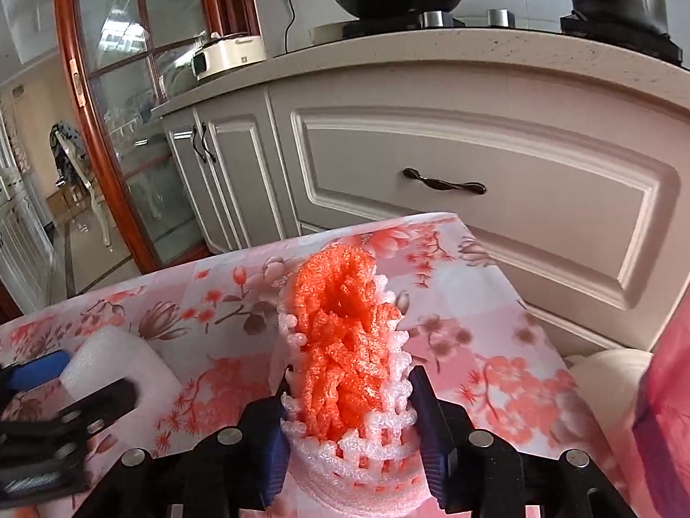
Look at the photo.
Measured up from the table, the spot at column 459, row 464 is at 8.7 centimeters.
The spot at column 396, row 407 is 7.8 centimeters above the table.
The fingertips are 5.7 centimeters off the table.
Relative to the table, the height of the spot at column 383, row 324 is 9.1 centimeters.
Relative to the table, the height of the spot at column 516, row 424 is 0.0 centimeters.
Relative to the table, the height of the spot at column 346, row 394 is 8.6 centimeters.
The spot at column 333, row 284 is 9.8 centimeters above the table.
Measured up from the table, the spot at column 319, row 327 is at 9.5 centimeters.
